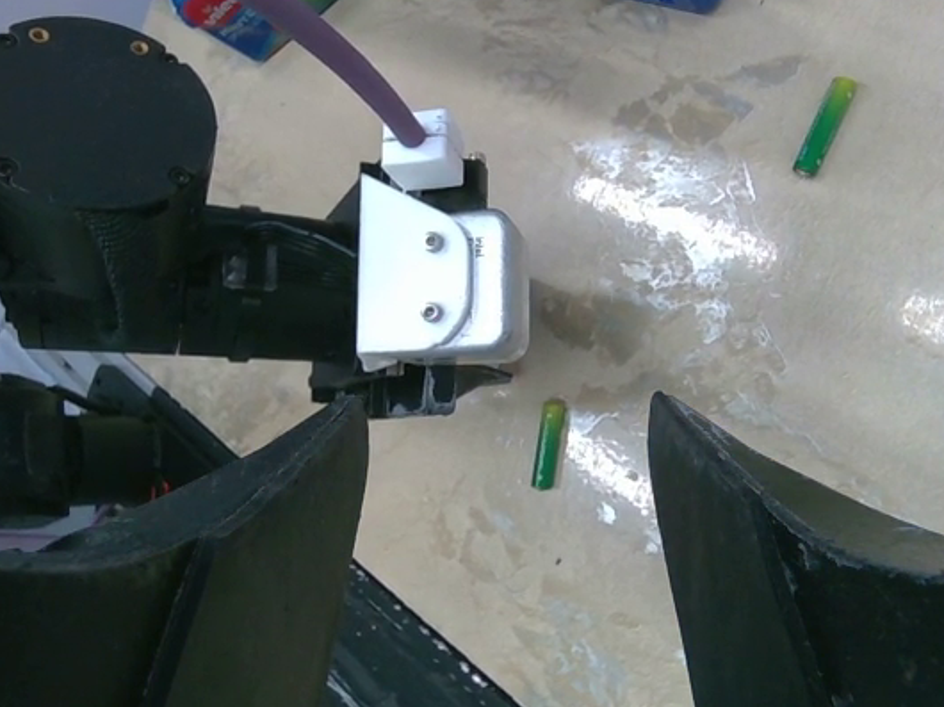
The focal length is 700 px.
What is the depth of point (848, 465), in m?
0.285
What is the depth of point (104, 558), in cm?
6.3
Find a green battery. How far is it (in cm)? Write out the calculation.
Location: (843, 88)
Edges: (802, 175), (848, 78)
Size in the image = √((848 - 802)² + (175 - 78)²) = 107 px
Real size ≈ 4.5 cm
Distance = focal length · real size / size in the image = 700 · 4.5 / 107 = 29.4 cm
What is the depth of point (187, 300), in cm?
23.5
